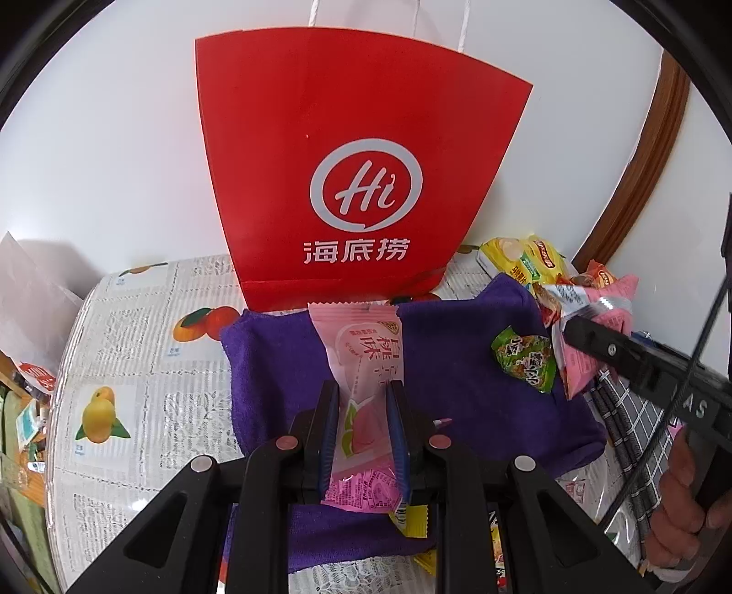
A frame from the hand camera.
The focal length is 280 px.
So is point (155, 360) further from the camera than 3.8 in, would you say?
Yes
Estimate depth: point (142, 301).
~11.0 in
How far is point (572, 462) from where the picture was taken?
~7.3 in
